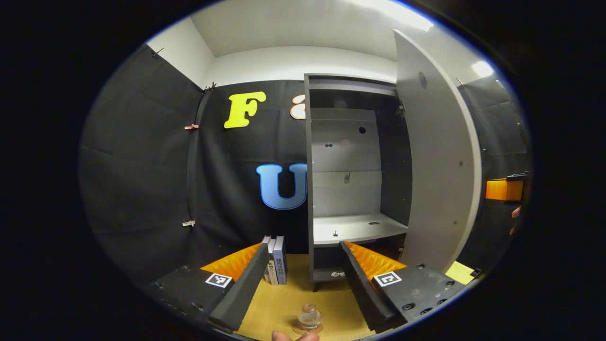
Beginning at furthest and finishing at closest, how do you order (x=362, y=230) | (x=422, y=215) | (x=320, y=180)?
(x=320, y=180) > (x=362, y=230) > (x=422, y=215)

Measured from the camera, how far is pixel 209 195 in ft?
2.74

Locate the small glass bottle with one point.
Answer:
(309, 316)

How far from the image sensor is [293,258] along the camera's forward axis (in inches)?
30.49

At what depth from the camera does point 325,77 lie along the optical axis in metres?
0.43

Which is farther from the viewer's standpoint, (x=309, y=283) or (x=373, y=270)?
(x=309, y=283)

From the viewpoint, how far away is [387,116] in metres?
0.57

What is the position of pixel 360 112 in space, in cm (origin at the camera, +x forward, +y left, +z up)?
(71.2, -31.5, 36.5)

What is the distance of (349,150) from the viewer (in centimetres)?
70.9

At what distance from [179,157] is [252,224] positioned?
663 millimetres

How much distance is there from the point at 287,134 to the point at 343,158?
384mm

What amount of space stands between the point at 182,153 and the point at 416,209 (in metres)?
1.21

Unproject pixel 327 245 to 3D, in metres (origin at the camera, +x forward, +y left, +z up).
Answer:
(0.414, -0.077, -0.255)

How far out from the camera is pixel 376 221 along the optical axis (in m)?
0.56

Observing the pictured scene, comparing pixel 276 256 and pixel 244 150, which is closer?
pixel 276 256

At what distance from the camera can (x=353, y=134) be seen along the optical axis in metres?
0.71

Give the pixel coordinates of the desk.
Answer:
(284, 303)

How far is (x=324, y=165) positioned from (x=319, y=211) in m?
0.25

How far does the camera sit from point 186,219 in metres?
0.71

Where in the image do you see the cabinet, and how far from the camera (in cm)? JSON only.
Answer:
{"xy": [355, 180], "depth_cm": 70.3}
